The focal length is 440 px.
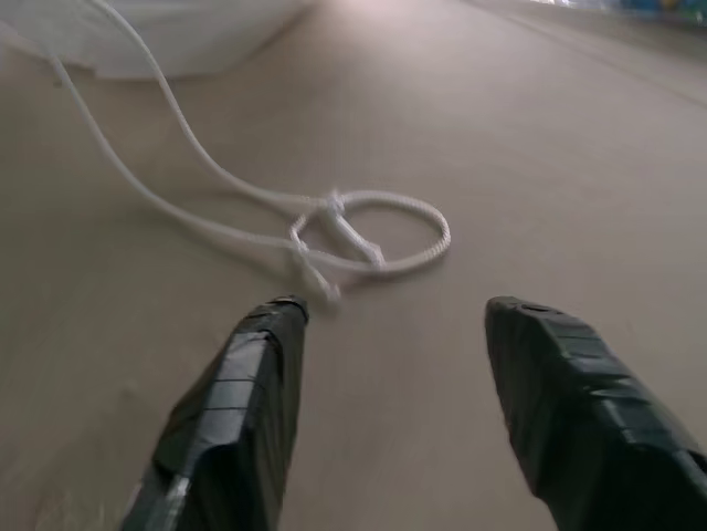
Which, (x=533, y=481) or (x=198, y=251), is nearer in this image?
(x=533, y=481)

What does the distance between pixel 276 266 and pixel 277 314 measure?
77 mm

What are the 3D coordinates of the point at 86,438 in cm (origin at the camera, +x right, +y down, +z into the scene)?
(-7.4, 4.9, 12.2)

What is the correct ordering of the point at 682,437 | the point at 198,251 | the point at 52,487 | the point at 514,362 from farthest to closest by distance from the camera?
the point at 198,251
the point at 52,487
the point at 514,362
the point at 682,437

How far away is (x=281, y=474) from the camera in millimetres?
72

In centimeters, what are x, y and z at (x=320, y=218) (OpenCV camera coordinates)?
(-1.1, -1.9, 17.1)

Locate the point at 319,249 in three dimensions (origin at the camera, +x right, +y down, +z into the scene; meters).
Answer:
(-0.011, -0.006, 0.163)

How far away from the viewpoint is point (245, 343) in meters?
0.072

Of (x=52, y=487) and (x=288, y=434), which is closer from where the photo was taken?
(x=288, y=434)

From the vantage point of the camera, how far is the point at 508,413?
0.085 metres

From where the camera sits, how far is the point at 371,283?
155 millimetres

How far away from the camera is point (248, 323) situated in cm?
7.9

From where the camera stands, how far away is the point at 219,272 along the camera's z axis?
15.7cm

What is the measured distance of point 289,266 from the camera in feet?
0.525

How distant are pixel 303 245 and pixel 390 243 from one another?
33 millimetres

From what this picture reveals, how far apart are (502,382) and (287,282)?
87 millimetres

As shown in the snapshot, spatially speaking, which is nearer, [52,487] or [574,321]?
[574,321]

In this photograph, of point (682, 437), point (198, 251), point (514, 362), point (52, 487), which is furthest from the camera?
point (198, 251)

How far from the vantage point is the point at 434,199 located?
0.179 meters

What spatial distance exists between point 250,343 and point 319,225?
10.2 cm

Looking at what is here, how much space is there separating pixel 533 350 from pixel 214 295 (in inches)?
4.30

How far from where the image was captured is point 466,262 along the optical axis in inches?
6.36
